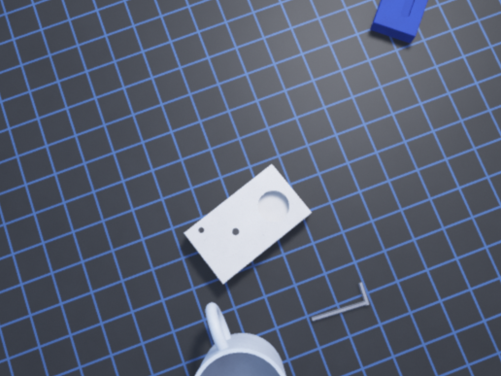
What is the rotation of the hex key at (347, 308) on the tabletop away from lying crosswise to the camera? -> 17 degrees.
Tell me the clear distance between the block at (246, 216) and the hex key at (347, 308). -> 3in.
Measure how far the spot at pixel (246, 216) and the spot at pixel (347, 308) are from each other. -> 5in.
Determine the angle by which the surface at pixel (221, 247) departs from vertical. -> 90 degrees.
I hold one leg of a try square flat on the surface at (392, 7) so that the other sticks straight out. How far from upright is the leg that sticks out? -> 0 degrees.
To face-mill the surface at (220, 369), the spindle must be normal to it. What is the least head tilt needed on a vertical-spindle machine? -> 0 degrees.
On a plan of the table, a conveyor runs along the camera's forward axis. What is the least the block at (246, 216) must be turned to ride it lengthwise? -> 54 degrees.
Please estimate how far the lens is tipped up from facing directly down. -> 9 degrees.
